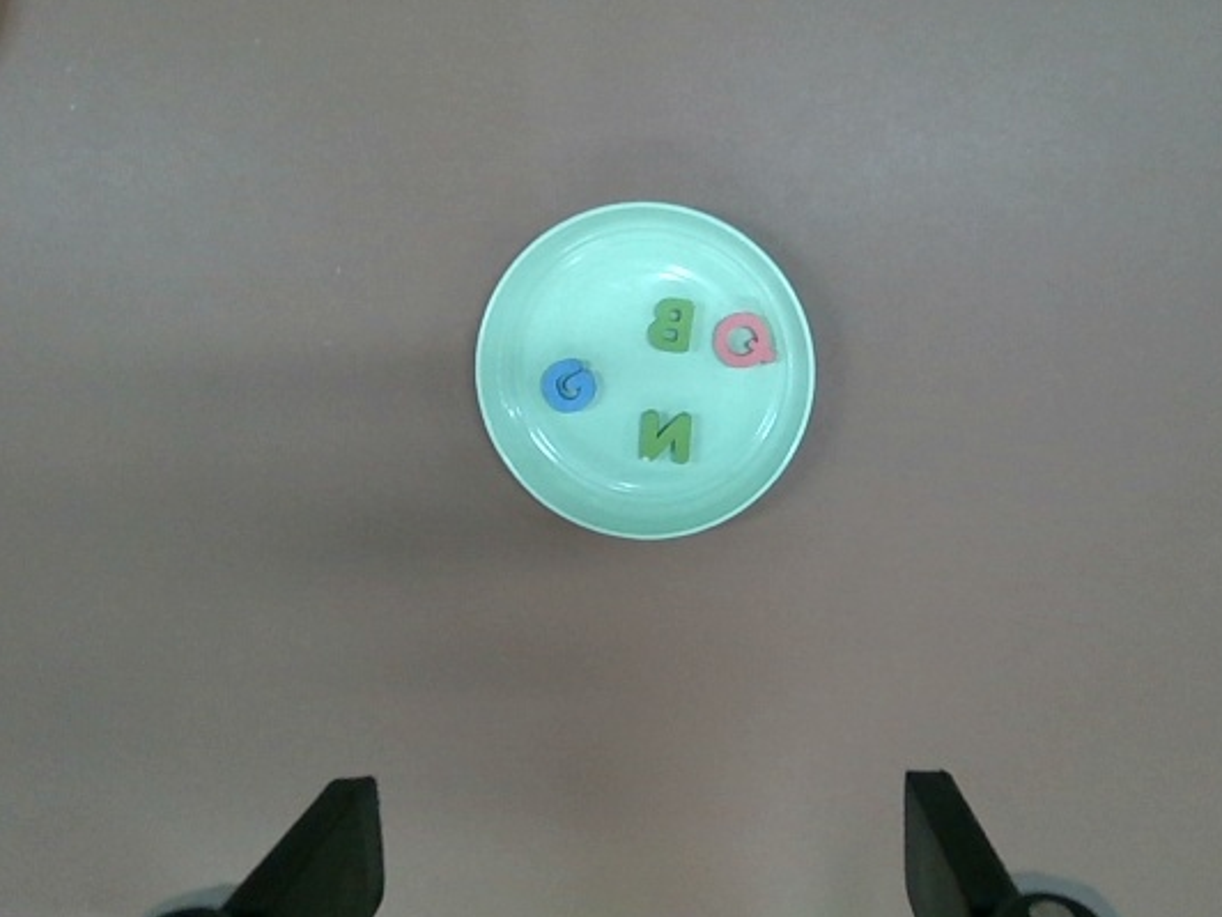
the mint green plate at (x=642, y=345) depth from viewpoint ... 21.2 inches
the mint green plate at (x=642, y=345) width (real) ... 7.8 inches
